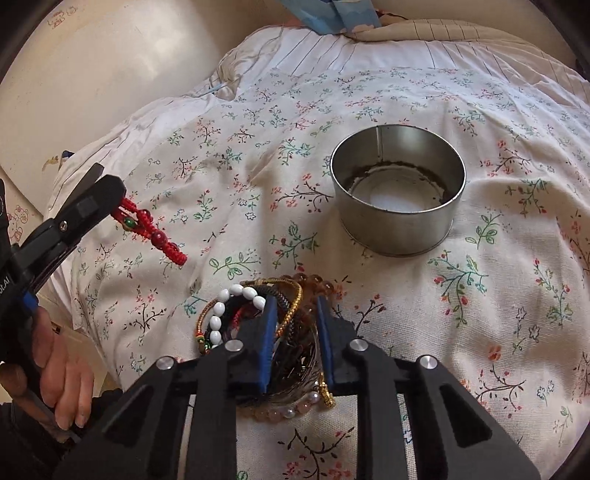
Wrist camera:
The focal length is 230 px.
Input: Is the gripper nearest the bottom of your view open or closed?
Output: Open
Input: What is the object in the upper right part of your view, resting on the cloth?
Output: A round, open metal tin
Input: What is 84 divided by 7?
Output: 12
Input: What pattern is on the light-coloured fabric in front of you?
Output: Small flowers and leafy sprigs
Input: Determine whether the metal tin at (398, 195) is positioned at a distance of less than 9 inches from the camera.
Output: yes
